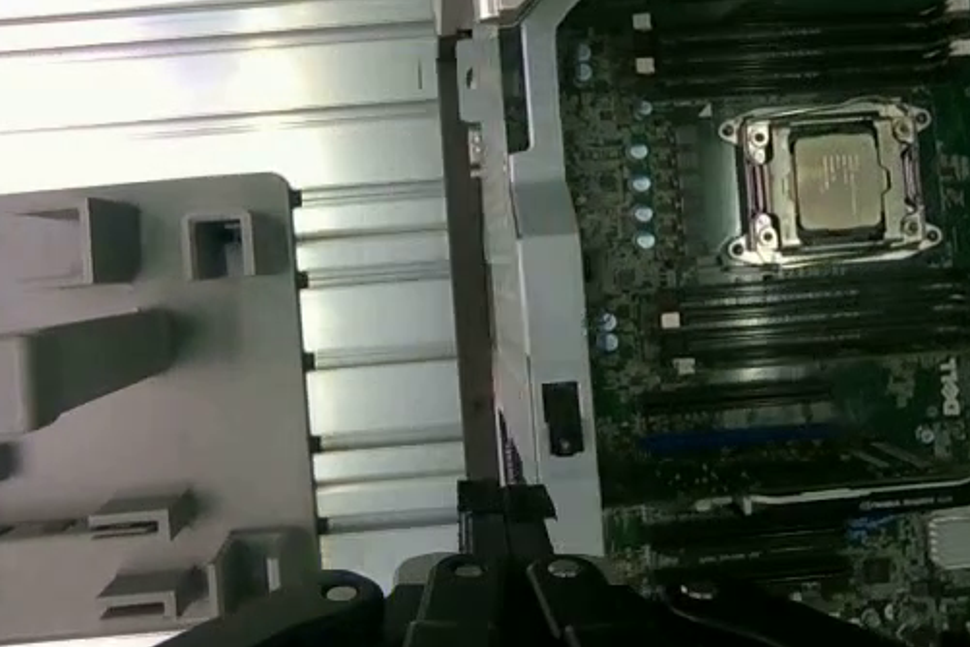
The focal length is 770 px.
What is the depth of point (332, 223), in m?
0.374
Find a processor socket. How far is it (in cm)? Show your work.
Position in the image: (829, 173)
Endpoints: (741, 189), (921, 176)
Span in pixels = sqrt((921 - 741)^2 + (189 - 176)^2) = 180 px
Real span: about 8.6 cm
Depth = focal length * real span / span in pixels = 770 * 8.6 / 180 = 36.8 cm
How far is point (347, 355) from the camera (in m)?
0.371
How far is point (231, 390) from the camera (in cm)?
36.4
